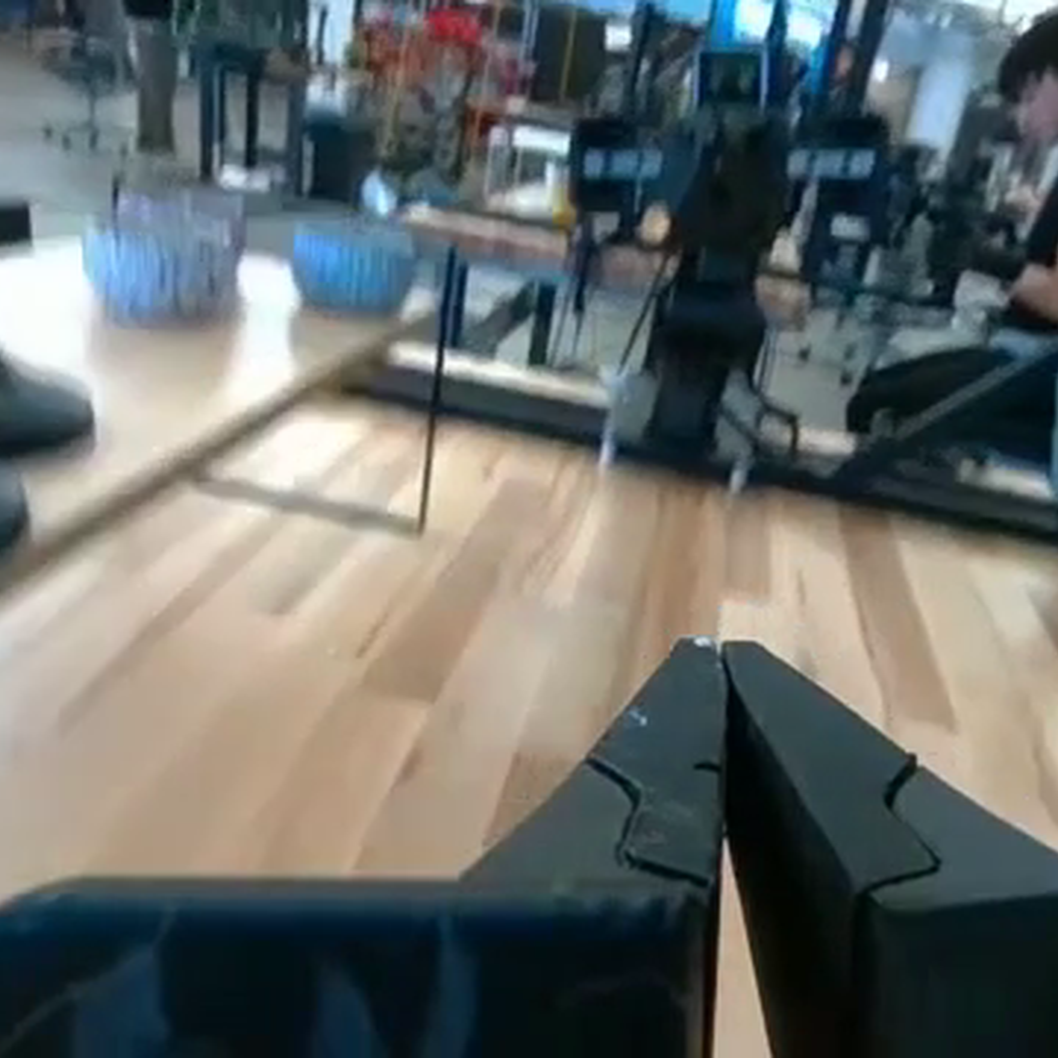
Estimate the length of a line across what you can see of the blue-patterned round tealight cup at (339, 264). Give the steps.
Real span ≈ 5.9 cm
Edge pixels: (295, 264), (415, 264)
Span in pixels = 415 - 295 = 120 px
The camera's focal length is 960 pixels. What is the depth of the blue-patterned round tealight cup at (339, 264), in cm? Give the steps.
Depth = focal length * real span / span in pixels = 960 * 5.9 / 120 = 47.2 cm
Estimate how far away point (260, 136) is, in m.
5.02
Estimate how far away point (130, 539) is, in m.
0.54
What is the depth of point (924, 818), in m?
0.07
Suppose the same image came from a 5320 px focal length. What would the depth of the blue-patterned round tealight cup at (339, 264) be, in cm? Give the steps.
Depth = focal length * real span / span in pixels = 5320 * 5.9 / 120 = 261.6 cm
